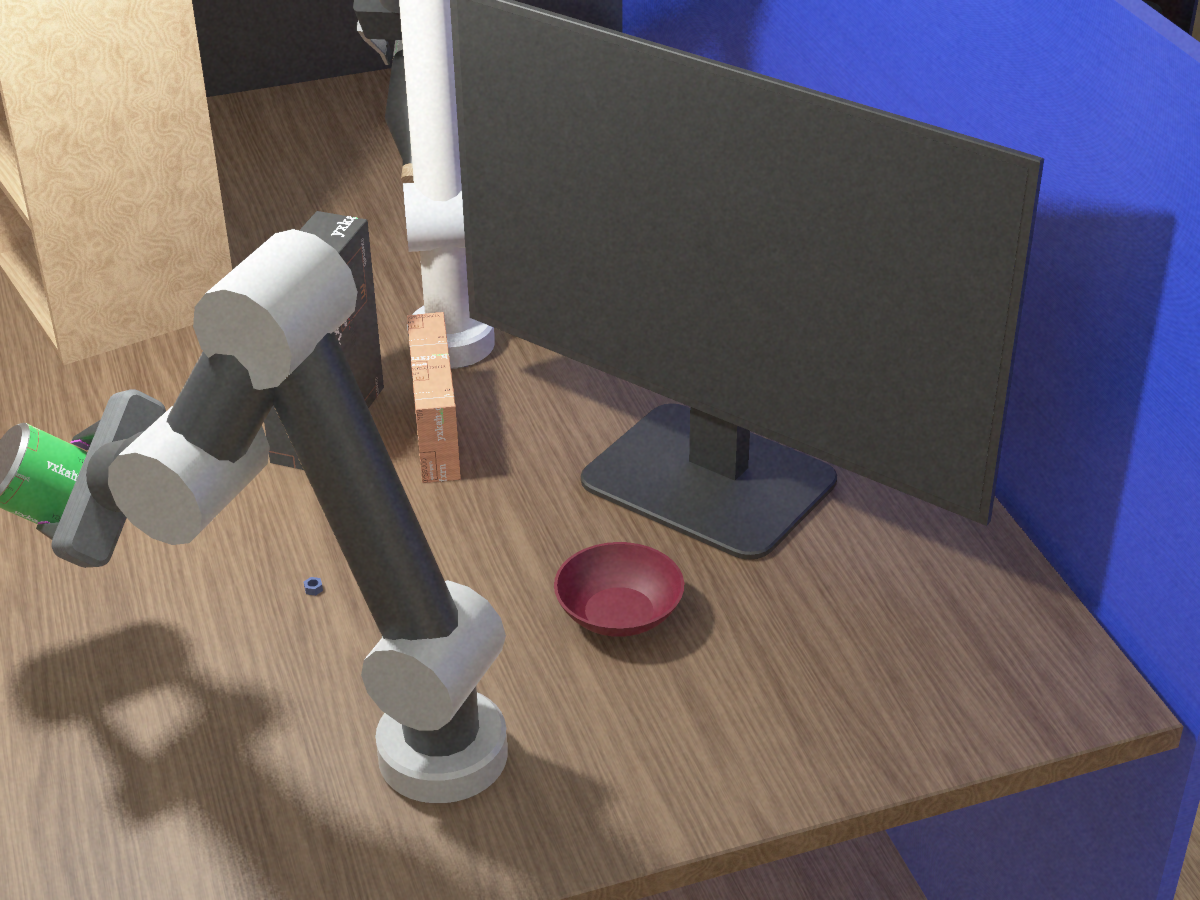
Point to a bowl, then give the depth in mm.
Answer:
(619, 588), 1772 mm

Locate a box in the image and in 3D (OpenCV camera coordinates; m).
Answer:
[433,398], at (-0.164, -0.051, 1.865)

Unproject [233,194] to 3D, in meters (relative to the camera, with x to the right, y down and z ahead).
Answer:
(-0.461, -0.321, 2.379)

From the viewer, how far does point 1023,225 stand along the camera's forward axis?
1.524m

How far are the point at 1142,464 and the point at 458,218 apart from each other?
0.747 metres

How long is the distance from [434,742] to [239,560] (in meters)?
0.363

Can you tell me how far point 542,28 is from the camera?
172.4cm

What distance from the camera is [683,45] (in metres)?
2.511

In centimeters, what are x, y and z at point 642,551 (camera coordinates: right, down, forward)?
(4.0, 9.5, 177.1)

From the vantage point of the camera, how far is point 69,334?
2.066 m

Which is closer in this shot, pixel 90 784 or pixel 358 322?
pixel 90 784

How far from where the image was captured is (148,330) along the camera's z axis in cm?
211.6

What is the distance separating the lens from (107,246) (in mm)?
2034

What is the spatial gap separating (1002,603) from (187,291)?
96.4cm

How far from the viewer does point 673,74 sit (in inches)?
65.34

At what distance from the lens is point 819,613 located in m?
1.747

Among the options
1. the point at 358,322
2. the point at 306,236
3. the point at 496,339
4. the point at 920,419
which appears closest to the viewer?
the point at 306,236

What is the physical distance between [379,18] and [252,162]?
1.229ft

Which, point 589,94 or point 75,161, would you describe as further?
point 75,161
